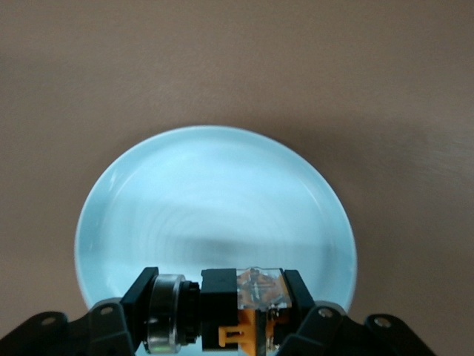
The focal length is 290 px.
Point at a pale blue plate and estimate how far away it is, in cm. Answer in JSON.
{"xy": [198, 198], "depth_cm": 18.9}
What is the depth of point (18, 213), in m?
0.208
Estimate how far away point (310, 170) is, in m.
0.172
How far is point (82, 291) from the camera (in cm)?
19.5
